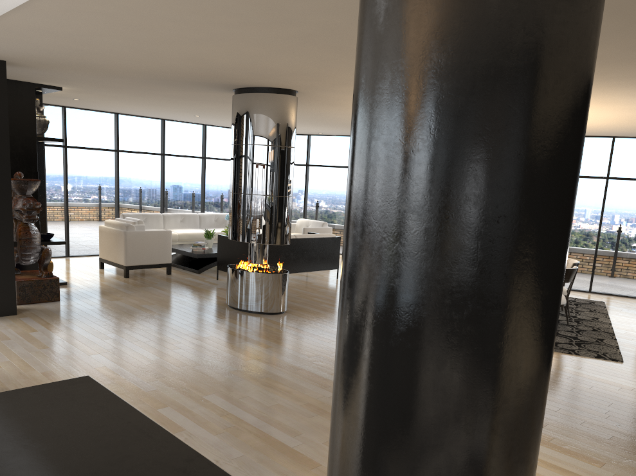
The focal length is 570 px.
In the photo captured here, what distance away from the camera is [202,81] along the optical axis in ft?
22.0

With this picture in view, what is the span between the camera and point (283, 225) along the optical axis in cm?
703

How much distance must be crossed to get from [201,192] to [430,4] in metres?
11.1

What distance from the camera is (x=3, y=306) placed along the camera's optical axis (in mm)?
6275

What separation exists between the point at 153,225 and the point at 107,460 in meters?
10.7

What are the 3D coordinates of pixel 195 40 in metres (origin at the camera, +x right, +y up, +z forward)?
(-0.97, 1.56, 4.64)

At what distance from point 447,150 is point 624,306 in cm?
857

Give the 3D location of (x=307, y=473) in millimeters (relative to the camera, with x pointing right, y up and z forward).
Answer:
(-65, -1393, 3255)

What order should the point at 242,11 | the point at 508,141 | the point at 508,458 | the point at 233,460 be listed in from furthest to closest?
the point at 242,11 > the point at 233,460 > the point at 508,458 > the point at 508,141

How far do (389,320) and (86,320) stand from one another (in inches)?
203

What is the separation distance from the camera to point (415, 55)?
6.57 feet

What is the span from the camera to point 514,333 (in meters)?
2.07

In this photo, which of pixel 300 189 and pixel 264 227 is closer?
pixel 264 227

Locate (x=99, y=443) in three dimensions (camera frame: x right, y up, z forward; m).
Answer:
(-0.52, -0.49, 1.30)

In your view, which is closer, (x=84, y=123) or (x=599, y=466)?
(x=599, y=466)

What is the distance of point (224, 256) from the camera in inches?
357

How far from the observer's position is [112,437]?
1.34 m

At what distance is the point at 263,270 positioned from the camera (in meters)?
7.21

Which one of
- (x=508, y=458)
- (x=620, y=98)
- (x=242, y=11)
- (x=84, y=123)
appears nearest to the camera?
(x=508, y=458)

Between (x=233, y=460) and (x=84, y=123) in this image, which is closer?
(x=233, y=460)

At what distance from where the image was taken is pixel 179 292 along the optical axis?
26.6ft

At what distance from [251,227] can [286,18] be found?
348 cm

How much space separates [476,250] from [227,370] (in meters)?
3.44
